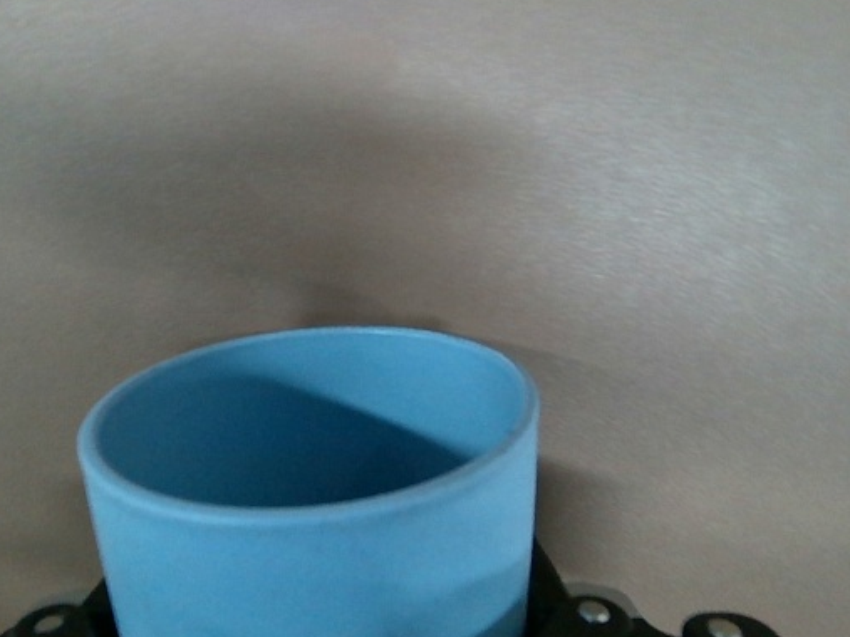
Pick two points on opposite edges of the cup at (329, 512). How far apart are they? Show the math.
Physical size ≈ 6.7 cm
Edges: (91, 512), (533, 512)
Size in pixels = 533 − 91 = 442 px
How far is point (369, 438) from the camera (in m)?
0.143
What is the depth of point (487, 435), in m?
0.128
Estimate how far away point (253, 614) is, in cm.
8.4
